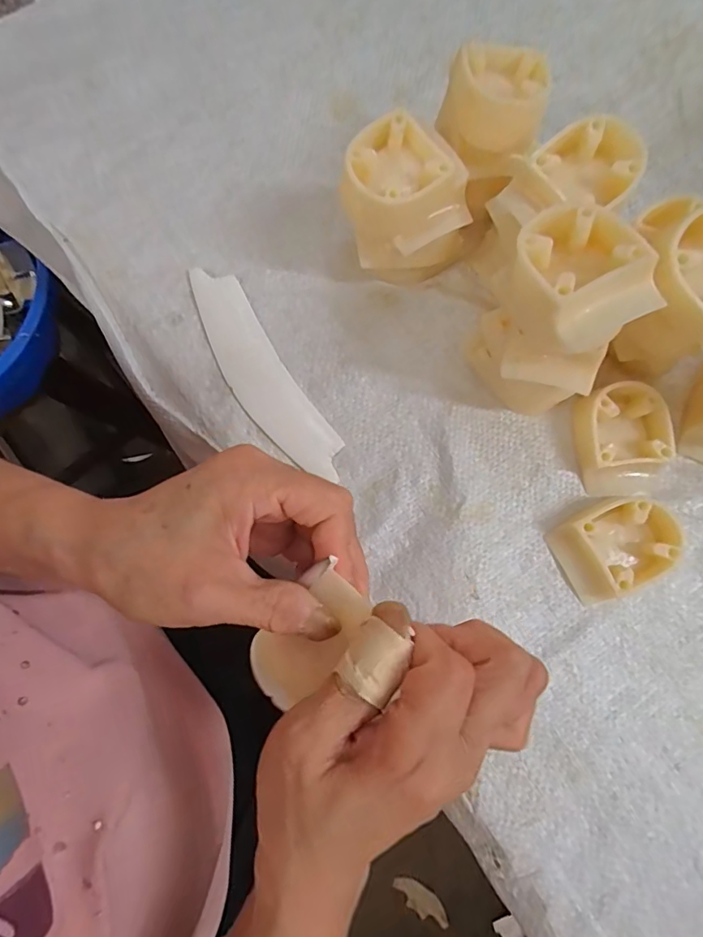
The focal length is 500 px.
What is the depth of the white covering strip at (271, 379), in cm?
30.1
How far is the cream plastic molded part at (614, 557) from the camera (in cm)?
26.8
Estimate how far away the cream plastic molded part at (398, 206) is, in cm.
27.9
